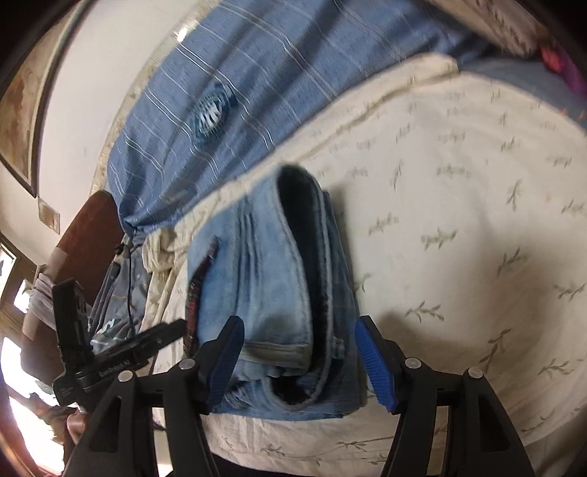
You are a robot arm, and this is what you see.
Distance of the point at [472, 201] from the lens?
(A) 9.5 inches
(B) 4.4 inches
(B) 4.4 inches
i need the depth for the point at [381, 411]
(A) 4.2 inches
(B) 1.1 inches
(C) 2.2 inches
(A) 4.2 inches
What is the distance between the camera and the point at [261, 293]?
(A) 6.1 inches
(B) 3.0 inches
(A) 6.1 inches
